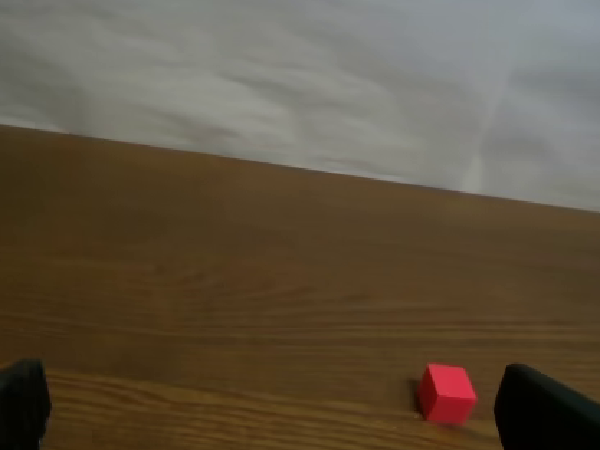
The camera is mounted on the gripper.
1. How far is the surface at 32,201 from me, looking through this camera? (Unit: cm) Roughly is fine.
46
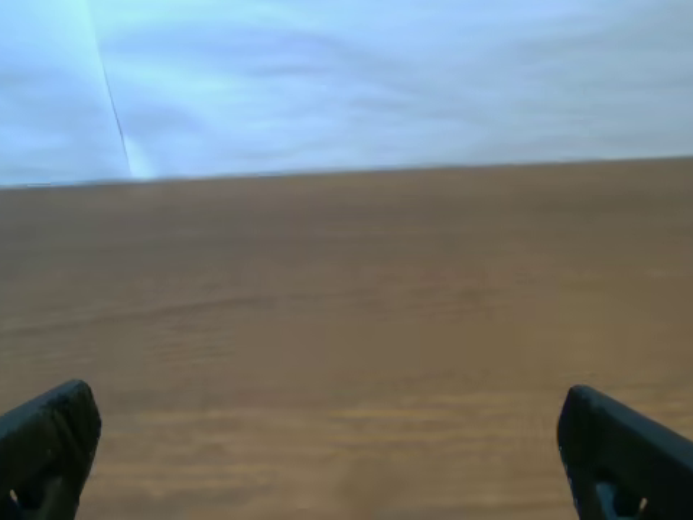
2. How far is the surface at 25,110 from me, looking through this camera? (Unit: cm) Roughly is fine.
56
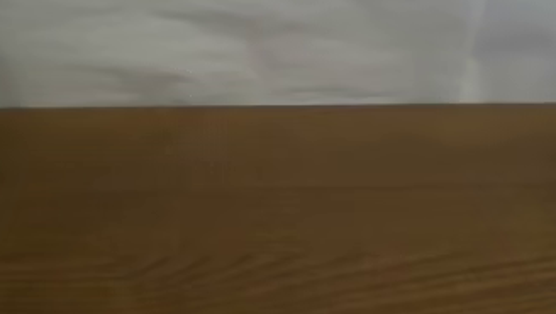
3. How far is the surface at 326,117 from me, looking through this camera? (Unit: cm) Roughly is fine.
64
